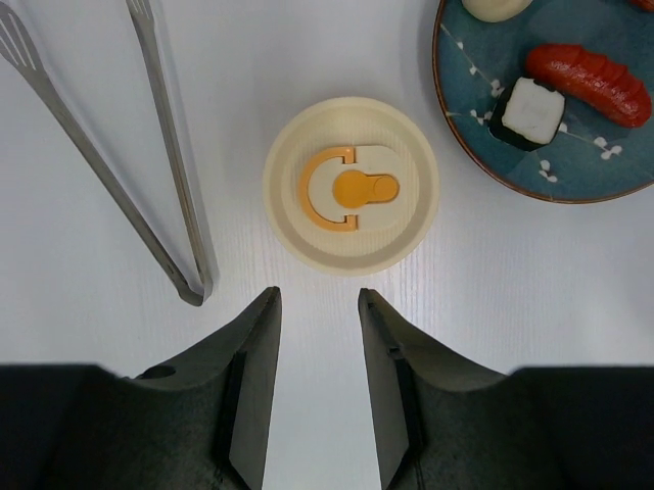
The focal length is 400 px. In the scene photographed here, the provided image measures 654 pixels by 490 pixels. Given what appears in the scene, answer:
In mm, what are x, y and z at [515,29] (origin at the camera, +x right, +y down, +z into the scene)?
(136, -160, 287)

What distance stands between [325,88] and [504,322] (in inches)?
9.47

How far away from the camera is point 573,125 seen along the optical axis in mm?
297

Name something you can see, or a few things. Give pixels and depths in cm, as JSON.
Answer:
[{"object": "cream round box", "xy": [409, 153], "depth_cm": 25.8}, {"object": "sausage", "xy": [591, 82], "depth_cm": 26.9}, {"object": "plate", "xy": [613, 174], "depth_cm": 28.9}, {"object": "orange handle", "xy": [304, 182], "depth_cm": 25.8}, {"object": "sushi", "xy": [531, 110], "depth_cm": 27.2}]

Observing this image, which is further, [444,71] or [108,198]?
[108,198]

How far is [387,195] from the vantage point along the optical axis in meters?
0.257

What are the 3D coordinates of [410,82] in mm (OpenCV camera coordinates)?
(63, -128, 305)

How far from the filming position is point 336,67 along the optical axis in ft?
0.998

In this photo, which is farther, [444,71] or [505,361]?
[505,361]

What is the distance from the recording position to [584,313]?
0.330 metres

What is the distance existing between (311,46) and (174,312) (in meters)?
0.244

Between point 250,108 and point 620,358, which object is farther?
point 620,358

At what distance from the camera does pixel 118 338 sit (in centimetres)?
34.6

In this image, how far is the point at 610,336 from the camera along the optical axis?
333 millimetres

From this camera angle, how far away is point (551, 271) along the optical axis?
325 millimetres

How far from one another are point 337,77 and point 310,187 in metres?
0.106

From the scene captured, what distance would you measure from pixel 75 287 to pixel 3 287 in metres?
0.064

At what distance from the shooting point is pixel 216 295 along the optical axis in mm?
338
